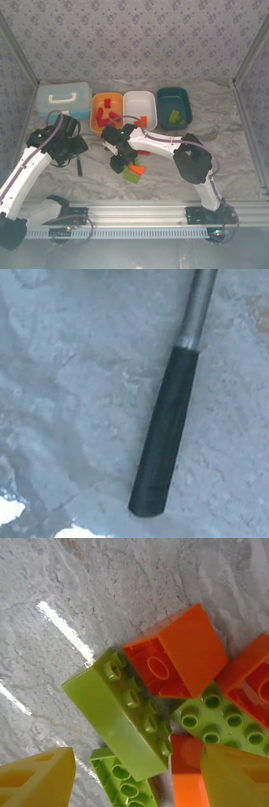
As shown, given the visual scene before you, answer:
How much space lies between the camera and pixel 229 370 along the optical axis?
24.5 centimetres

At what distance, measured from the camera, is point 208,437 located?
249 mm

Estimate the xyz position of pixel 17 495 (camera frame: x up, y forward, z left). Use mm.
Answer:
(-44, 257, 54)

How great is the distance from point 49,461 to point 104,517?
0.123 feet

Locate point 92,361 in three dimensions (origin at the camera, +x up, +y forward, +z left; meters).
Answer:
(0.019, 0.248, 0.018)

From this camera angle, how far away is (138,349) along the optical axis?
0.246m

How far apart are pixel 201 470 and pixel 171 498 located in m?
0.020

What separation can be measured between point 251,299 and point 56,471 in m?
0.122

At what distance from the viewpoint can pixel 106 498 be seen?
255 mm

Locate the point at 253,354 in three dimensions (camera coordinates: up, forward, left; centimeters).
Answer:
(2.4, 24.3, -5.7)

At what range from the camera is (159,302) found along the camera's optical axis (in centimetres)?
24.3

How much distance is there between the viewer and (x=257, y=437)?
248mm

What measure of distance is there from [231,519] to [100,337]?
0.355 ft

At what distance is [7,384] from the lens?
252 mm

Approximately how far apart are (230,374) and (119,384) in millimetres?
52

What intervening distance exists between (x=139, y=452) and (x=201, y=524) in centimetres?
4.8

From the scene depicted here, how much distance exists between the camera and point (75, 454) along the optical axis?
9.99 inches

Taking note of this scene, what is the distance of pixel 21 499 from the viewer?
258 mm
